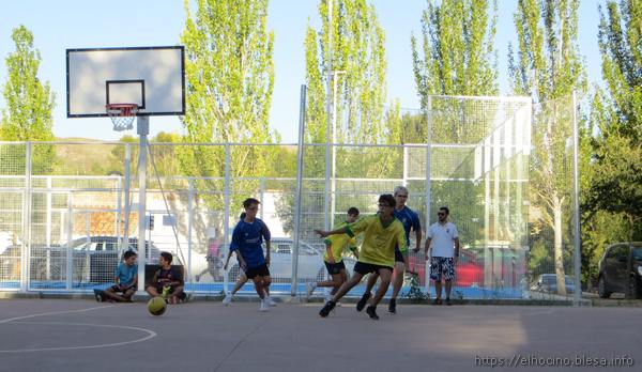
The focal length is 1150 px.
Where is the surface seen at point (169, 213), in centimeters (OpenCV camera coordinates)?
(-298, 54, 2253)

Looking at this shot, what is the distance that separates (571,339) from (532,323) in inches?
103

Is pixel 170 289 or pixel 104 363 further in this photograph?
pixel 170 289

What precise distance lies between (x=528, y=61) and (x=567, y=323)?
2802 centimetres

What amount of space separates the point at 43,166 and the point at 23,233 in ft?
9.24

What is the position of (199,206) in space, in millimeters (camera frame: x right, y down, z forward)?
(-2438, 419, 23016)

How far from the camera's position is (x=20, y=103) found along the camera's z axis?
1801 inches

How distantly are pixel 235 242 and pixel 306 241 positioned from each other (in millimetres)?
4025

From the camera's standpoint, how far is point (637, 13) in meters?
36.3

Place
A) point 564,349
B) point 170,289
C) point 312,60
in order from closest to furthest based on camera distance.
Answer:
1. point 564,349
2. point 170,289
3. point 312,60

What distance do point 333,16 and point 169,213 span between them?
22.6 m

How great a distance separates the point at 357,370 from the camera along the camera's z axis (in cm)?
980

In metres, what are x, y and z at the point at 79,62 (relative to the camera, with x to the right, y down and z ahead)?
(-4.56, -2.34, 21.69)

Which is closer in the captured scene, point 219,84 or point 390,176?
point 390,176

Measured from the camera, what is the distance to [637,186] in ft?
84.8

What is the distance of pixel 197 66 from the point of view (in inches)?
1467

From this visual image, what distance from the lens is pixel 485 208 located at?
22281 millimetres

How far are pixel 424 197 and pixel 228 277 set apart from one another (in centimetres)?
418

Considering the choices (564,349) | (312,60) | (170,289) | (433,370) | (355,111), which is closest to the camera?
(433,370)

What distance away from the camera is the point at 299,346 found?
11742 mm

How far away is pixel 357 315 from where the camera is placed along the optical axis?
16734 millimetres

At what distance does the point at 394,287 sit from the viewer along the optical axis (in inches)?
676
